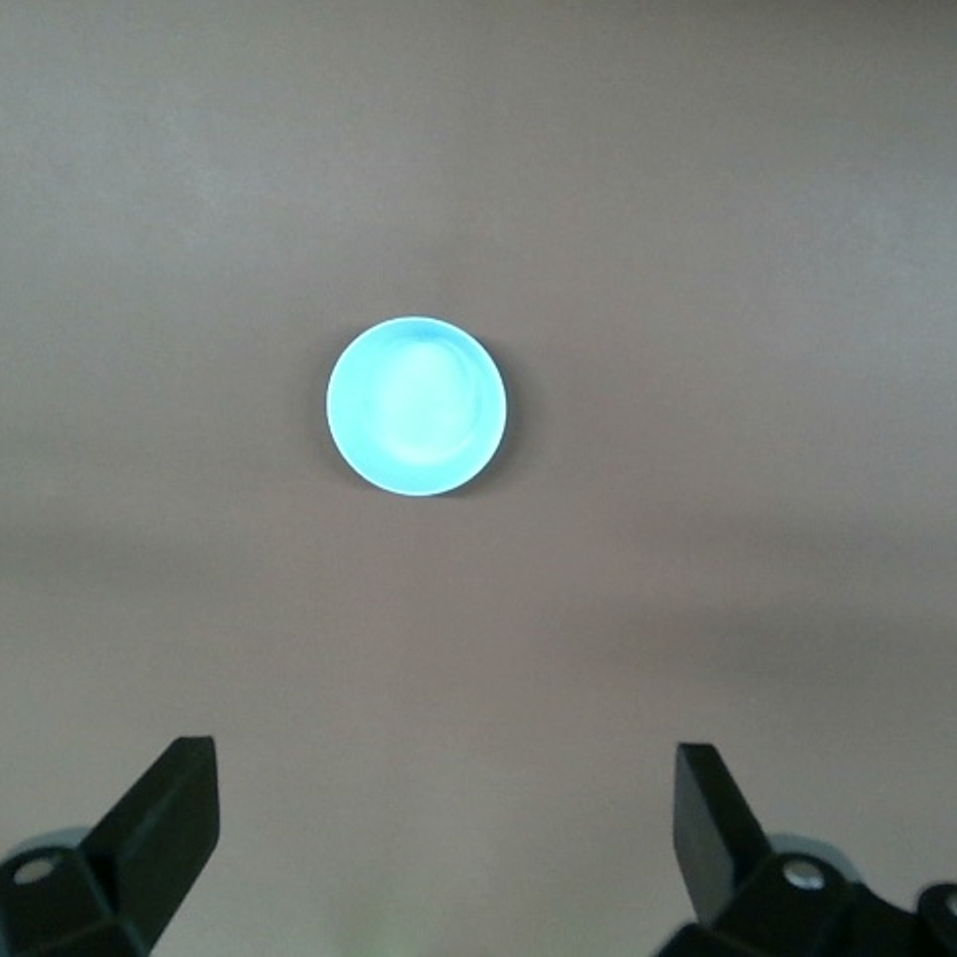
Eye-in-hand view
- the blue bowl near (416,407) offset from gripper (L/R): Left: 0.049 metres
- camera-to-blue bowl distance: 0.558 metres
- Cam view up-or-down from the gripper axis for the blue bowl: Up
